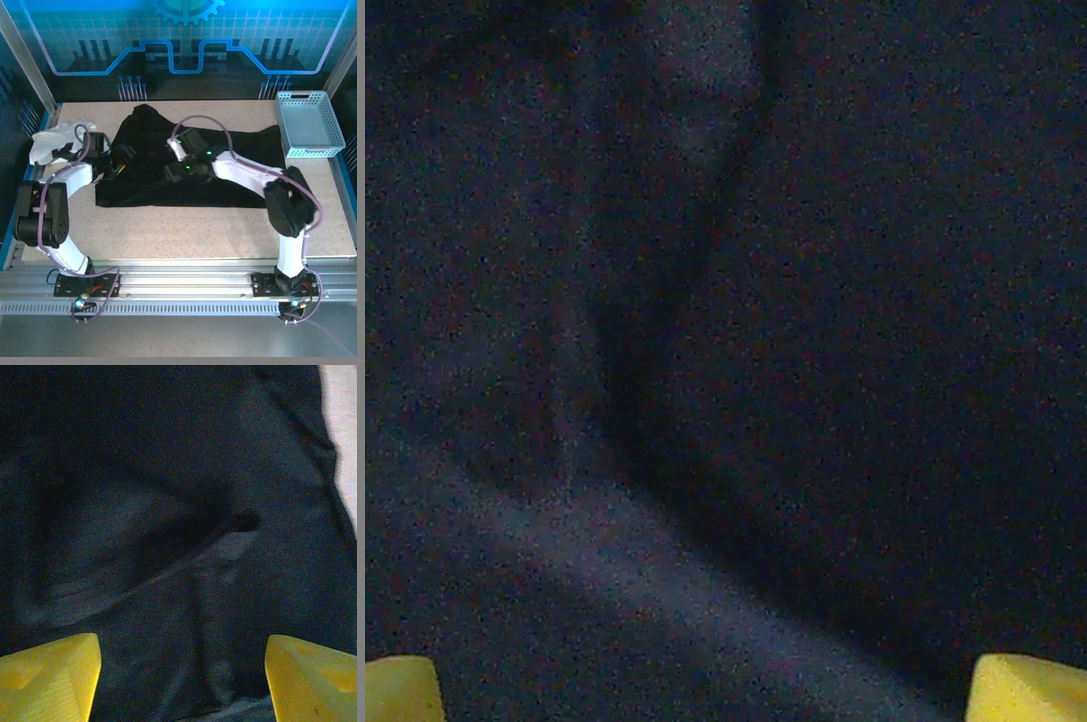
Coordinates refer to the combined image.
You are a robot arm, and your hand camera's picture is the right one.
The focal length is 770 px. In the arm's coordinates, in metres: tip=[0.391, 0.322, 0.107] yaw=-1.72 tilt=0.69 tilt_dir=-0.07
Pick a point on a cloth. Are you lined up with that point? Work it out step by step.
Cloth: at (651, 580)
Where the gripper would land, going straight down: (729, 644)
Gap right in the picture ≈ -0.018 m
Gap up in the picture ≈ 0.014 m
Picture right, in the arm's axes = (cos(yaw), sin(yaw)) = (cos(-1.72), sin(-1.72)) = (-0.149, -0.989)
Picture up, in the arm's axes = (-sin(yaw), cos(yaw)) = (0.989, -0.149)
Move = gap right * picture right + gap up * picture up = -0.018 * (-0.149, -0.989) + 0.014 * (0.989, -0.149) = (0.017, 0.016) m
New position = tip + move = (0.391, 0.322) + (0.017, 0.016) = (0.408, 0.338) m
Length of the move = sqrt(0.017^2 + 0.016^2) = 0.023 m
Lined up (within 0.02 m)? 0.023 >= 0.02, so no
